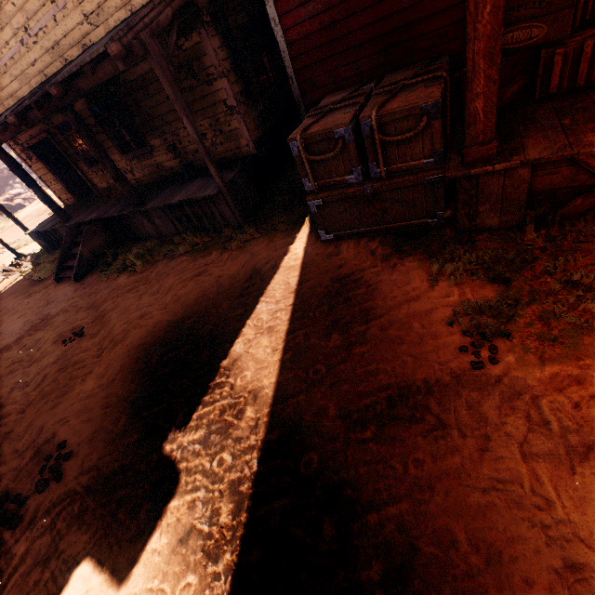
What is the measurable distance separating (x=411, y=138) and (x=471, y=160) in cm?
80

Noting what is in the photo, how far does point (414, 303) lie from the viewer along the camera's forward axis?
3.71 m

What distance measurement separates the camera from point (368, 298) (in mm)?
4074

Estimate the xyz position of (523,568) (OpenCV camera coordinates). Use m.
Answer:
(1.46, 1.75, 1.92)

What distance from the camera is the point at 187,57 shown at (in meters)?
6.50

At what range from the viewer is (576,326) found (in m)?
2.83

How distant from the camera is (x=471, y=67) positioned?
305 centimetres

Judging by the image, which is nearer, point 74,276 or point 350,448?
point 350,448

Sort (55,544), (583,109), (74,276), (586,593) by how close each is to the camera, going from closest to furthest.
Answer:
(586,593)
(55,544)
(583,109)
(74,276)

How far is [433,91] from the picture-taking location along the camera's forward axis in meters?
3.57

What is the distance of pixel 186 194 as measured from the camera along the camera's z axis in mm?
7141

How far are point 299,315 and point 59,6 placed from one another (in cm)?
898

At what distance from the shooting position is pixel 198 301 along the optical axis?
5539 millimetres

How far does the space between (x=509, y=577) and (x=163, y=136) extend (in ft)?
33.7

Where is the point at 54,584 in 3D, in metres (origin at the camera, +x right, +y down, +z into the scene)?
(-2.36, 2.78, 2.89)

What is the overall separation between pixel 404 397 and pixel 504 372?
941mm

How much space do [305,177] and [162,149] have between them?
6.00 meters

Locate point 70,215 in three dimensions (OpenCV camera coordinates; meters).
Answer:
(-8.09, -2.93, 10.59)

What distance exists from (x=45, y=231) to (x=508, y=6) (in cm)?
1392

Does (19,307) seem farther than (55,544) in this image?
Yes

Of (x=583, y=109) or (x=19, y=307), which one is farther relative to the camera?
(x=19, y=307)

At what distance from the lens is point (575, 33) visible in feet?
12.4

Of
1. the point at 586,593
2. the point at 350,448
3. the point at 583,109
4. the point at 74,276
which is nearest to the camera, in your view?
the point at 586,593
